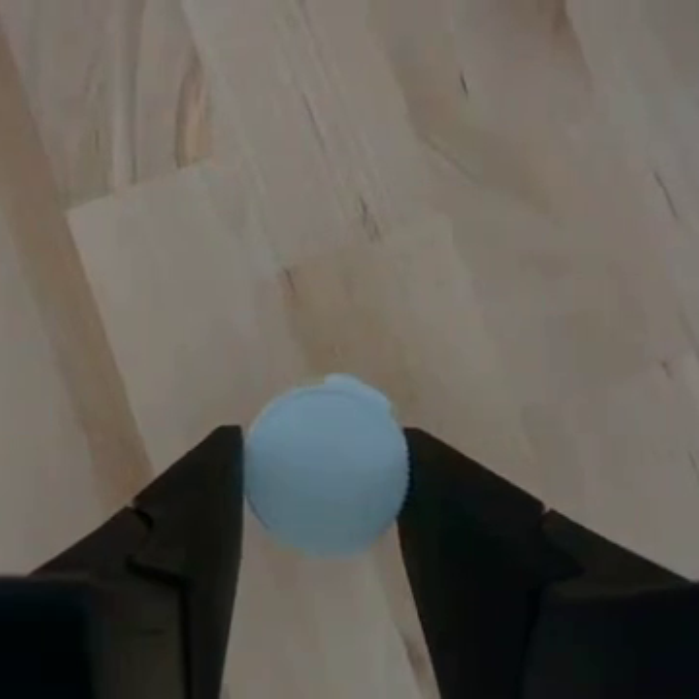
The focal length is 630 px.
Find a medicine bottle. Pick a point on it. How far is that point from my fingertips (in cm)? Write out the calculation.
Where the fingertips would meet: at (324, 465), depth ≈ 11.0 cm
Medicine bottle: at (323, 466), depth ≈ 9.1 cm
Ahead = object depth − fingertip depth = 9.1 − 11.0 = -1.9 cm
Right of the fingertips ≈ -0.2 cm
Down from the fingertips ≈ -0.3 cm
Total distance = √(ahead² + right² + down²) = √((-1.9)² + (-0.2)² + (-0.3)²) = 1.9 cm
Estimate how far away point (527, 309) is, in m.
0.167
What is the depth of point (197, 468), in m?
0.087
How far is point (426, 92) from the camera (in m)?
0.169
